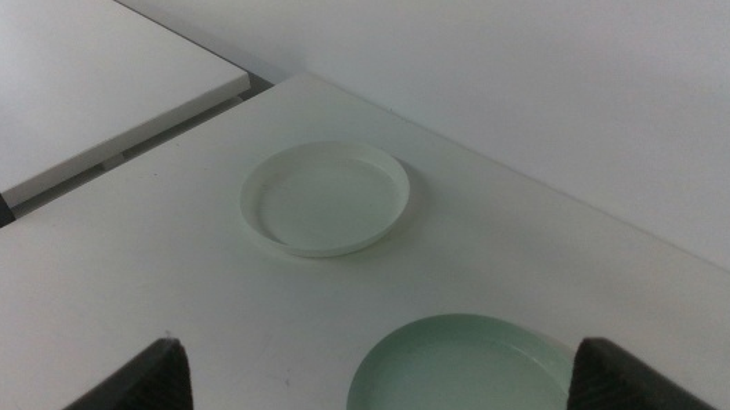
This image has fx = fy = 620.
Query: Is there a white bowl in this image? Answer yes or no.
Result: yes
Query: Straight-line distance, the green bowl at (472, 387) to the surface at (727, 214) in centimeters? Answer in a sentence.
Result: The segment joining the green bowl at (472, 387) and the surface at (727, 214) has a length of 27.5 centimetres.
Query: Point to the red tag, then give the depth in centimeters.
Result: I don't see any red tag in this image.
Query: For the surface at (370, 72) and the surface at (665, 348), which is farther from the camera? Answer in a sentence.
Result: Of the surface at (370, 72) and the surface at (665, 348), the more distant from the viewpoint is the surface at (370, 72).
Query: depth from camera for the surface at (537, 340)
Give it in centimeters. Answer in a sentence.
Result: Measured from the camera, the surface at (537, 340) is 52.8 centimetres away.
